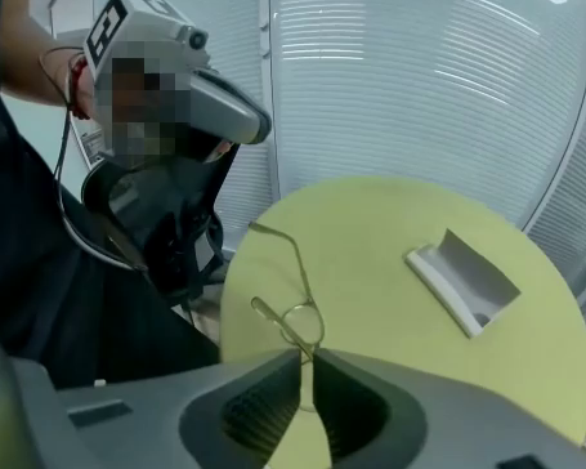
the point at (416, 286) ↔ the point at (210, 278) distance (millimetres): 694
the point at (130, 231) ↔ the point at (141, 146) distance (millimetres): 369
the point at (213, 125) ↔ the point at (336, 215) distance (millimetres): 329
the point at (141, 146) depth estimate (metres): 0.156
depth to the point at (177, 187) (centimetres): 52.6
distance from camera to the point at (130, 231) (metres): 0.410
